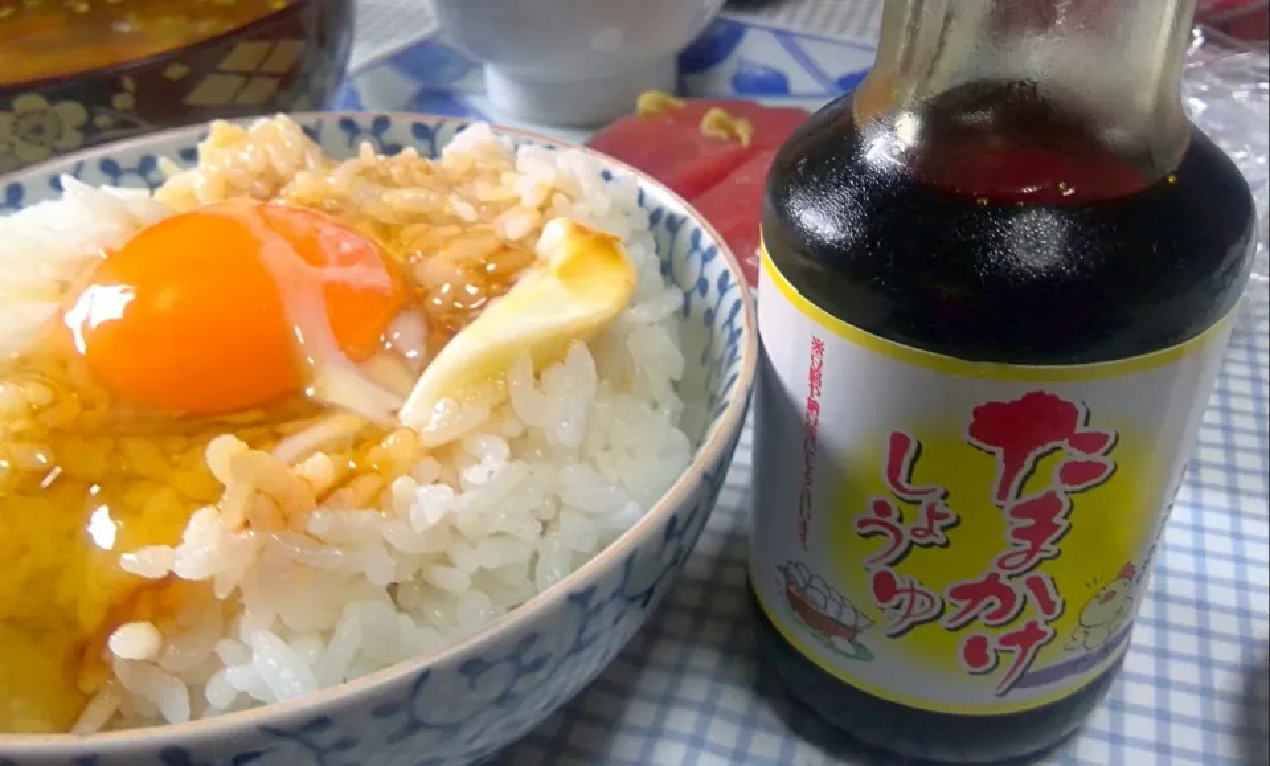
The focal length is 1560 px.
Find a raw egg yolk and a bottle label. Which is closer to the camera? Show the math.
Raw egg yolk: pixel (232, 307), depth: about 20.5 cm
Bottle label: pixel (961, 507), depth: about 17.9 cm
Depths: 17.9 < 20.5
Answer: bottle label
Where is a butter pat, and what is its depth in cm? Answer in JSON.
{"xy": [528, 322], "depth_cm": 20.4}
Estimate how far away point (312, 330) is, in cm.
20.7
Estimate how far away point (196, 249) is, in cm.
20.9
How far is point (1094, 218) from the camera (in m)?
0.168
